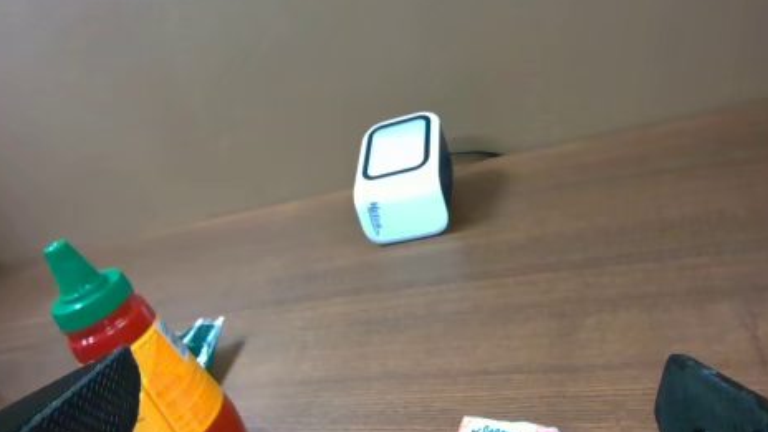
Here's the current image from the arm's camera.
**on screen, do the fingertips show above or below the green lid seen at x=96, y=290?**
In the picture, the fingertips are below the green lid seen at x=96, y=290.

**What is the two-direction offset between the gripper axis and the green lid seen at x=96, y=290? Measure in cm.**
Shift 16.2 cm to the left and 10.0 cm down.

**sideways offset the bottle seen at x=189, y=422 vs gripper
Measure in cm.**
Maybe 12.2 cm to the left.

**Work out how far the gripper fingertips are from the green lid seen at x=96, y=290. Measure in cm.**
Approximately 25.0 cm.

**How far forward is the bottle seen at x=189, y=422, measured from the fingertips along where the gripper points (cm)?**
15.1 cm forward.

